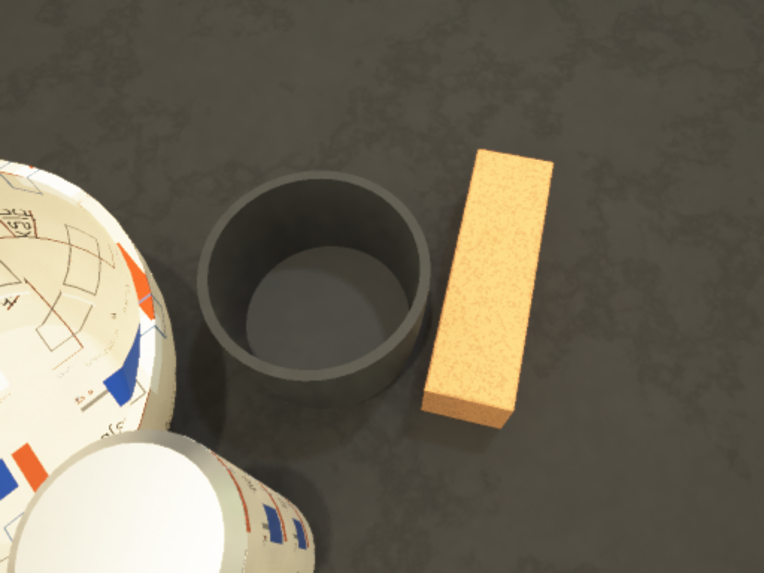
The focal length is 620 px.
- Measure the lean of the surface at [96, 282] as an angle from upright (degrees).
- 34°
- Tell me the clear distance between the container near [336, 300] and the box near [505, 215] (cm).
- 0.7cm
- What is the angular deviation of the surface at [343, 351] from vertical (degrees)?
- 90°
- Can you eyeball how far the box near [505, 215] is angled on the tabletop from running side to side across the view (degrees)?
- 76°
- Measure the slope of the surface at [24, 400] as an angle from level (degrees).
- 0°
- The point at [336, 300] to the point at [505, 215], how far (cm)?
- 8.9cm
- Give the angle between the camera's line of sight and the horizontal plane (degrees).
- 65°
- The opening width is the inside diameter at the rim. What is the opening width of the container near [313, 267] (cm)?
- 8.4cm
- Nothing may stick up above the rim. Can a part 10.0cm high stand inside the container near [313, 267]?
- No
